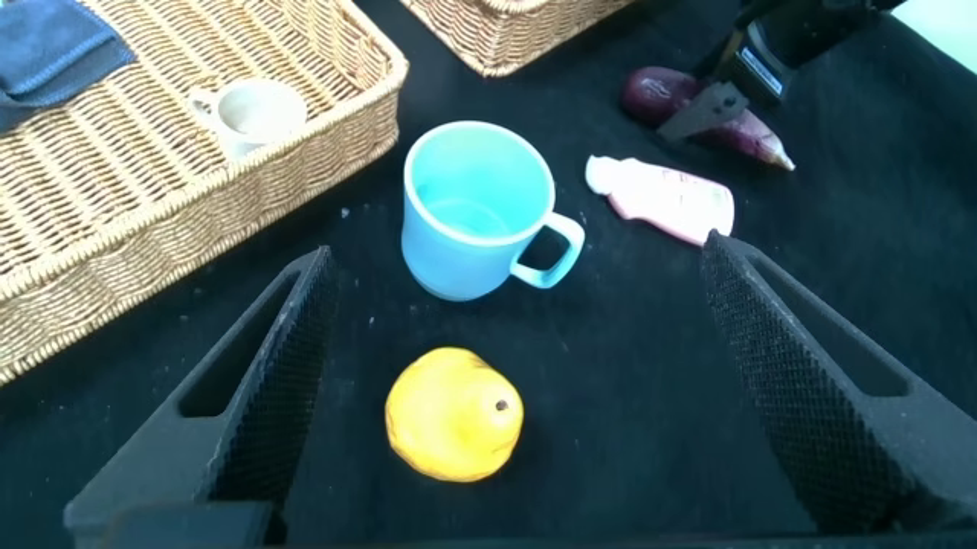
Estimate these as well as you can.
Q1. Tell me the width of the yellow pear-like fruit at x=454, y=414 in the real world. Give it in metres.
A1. 0.070

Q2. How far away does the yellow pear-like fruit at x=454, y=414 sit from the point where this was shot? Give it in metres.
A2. 0.233

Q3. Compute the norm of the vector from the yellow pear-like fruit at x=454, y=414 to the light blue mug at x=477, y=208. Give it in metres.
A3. 0.149

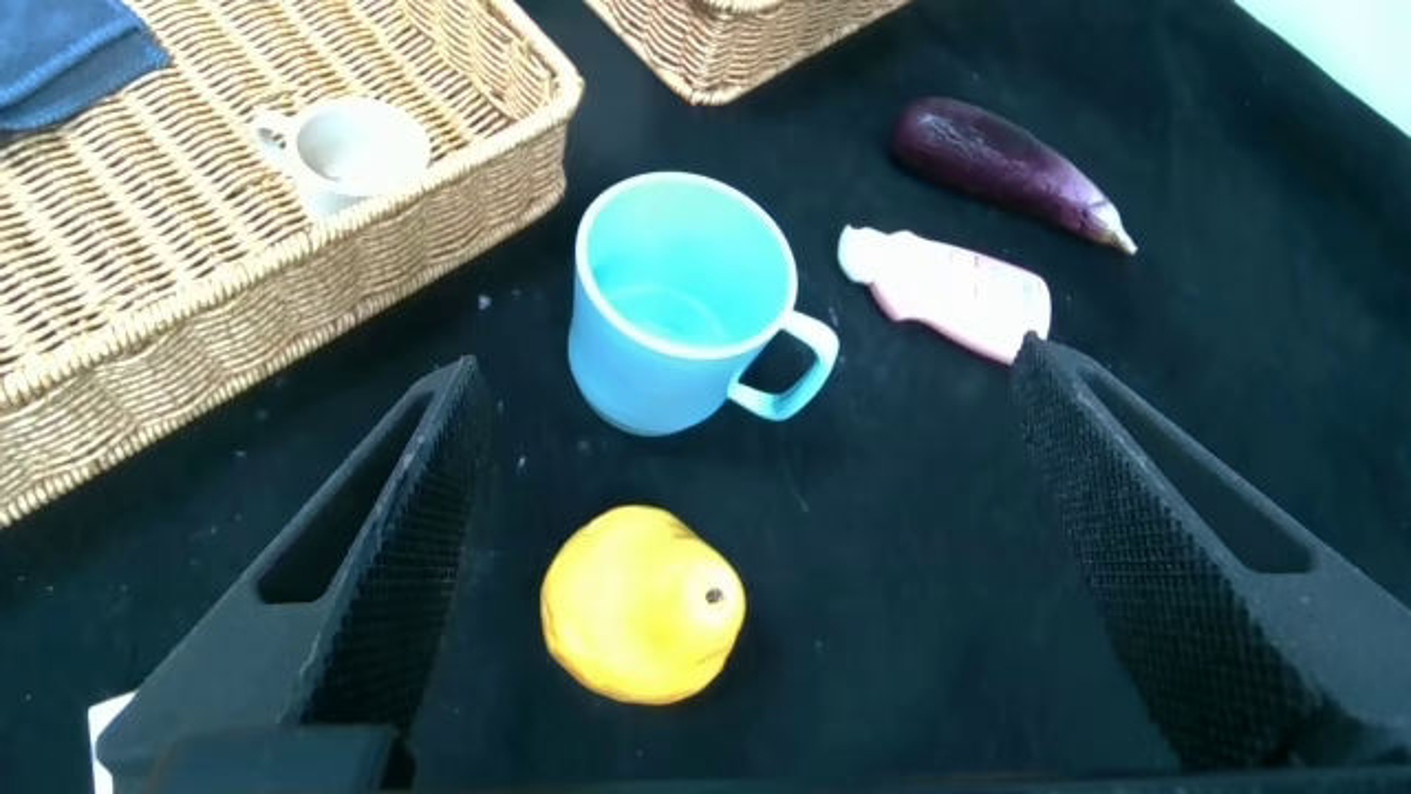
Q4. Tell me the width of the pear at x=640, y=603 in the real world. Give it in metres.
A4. 0.070

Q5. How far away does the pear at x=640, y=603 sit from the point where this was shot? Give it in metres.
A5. 0.229

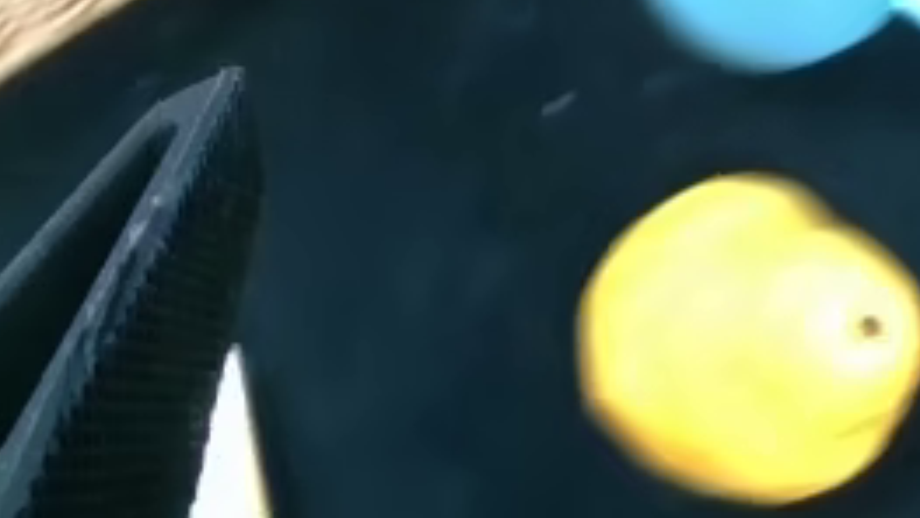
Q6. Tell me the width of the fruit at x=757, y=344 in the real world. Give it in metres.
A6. 0.071

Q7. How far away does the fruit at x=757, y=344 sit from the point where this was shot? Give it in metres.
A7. 0.218

